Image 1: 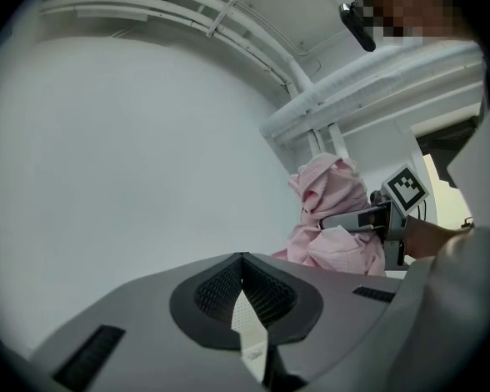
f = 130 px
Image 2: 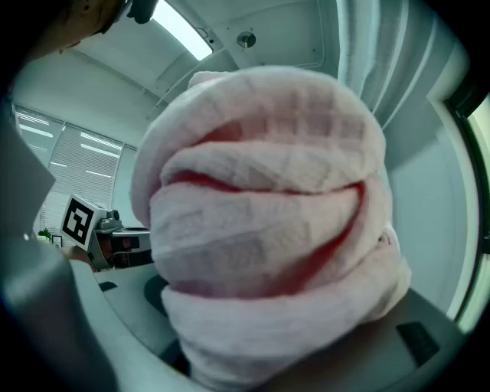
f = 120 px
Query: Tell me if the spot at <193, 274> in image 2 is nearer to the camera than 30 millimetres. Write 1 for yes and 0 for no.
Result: 0
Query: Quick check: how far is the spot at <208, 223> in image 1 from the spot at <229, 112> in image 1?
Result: 799 millimetres
